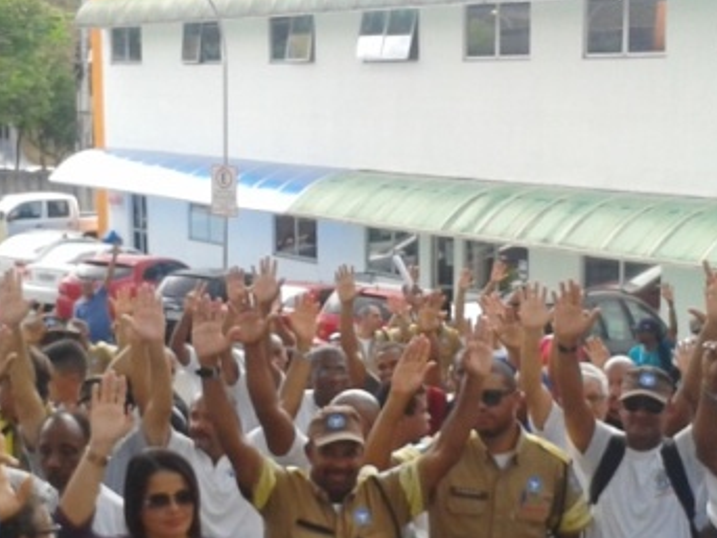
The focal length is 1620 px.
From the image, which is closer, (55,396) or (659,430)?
(659,430)

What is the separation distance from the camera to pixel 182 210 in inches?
1339

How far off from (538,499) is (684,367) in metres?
1.20

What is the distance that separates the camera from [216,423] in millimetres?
6133

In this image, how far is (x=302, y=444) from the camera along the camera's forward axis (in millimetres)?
6776

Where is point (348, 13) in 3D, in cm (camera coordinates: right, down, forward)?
(-19, -460, 2929)

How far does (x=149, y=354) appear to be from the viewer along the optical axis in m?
6.51

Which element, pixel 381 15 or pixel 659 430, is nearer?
pixel 659 430

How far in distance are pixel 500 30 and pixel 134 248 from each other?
13370 millimetres

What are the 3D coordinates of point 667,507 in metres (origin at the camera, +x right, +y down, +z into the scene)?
(1.30, 1.00, 6.80)

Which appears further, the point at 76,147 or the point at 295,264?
the point at 76,147

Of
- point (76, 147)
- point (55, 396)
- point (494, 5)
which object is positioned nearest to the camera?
point (55, 396)

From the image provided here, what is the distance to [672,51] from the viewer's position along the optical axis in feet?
73.9

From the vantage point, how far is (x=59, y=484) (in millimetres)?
6252

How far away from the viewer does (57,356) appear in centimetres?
828

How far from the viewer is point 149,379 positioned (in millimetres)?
6544

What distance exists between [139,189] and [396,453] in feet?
91.5

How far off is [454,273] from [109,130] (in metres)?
14.6

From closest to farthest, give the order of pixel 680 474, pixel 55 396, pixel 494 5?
pixel 680 474, pixel 55 396, pixel 494 5

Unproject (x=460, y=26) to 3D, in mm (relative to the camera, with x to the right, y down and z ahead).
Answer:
(1674, -3967, 26577)

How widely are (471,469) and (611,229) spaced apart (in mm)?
15640

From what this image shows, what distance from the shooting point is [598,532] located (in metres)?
6.82

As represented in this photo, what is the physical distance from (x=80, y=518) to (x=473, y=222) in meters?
19.5
